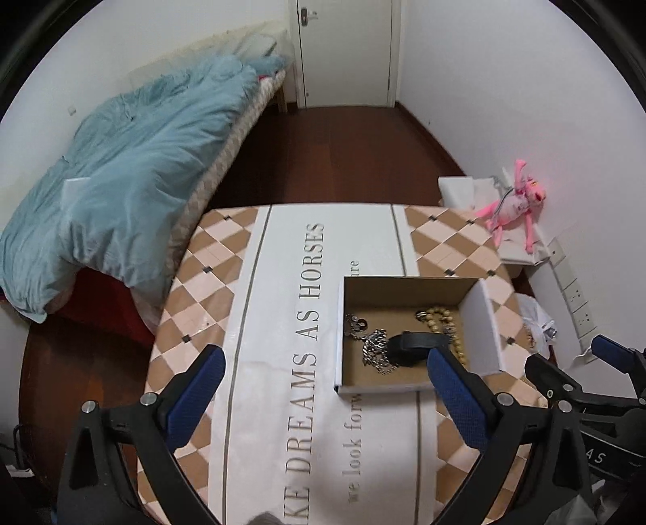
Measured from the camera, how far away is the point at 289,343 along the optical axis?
0.301 metres

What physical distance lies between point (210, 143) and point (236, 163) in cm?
98.1

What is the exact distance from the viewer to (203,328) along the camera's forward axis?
0.313 meters

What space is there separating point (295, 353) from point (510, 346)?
307mm

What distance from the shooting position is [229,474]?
7.98 inches

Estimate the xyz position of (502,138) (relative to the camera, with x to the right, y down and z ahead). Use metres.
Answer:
(0.764, -0.586, 0.739)

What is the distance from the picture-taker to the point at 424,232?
0.399 m

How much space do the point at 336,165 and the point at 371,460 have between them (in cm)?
137.7

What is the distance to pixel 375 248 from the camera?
0.381m

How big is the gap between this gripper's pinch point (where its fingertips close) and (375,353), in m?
0.177

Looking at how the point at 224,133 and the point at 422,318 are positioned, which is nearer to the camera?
the point at 422,318

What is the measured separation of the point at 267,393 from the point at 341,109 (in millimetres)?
2328

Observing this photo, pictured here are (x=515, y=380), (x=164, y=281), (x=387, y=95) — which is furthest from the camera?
(x=387, y=95)

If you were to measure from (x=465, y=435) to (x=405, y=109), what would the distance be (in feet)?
7.765

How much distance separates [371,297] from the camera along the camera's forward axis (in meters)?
0.303

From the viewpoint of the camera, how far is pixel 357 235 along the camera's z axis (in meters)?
0.398

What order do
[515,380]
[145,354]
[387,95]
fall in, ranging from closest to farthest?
[515,380] → [145,354] → [387,95]

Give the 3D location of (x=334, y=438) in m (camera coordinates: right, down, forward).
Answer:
(0.011, 0.183, 0.233)

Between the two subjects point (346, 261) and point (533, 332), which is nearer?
point (346, 261)

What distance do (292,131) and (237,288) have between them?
1.682 m

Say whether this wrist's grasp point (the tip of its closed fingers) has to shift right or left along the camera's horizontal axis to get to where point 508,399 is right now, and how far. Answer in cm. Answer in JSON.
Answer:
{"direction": "right", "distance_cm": 6.6}

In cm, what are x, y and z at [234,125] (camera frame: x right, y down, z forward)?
(-31.6, -52.4, 71.9)

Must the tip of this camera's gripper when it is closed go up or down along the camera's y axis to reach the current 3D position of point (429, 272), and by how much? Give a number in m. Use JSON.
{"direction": "up", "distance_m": 0.038}

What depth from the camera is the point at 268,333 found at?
30.8 cm

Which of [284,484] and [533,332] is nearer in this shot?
[284,484]

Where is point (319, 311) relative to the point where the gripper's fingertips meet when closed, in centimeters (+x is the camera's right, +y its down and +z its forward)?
(-0.6, 1.4, 19.4)

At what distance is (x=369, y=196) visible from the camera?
1151 millimetres
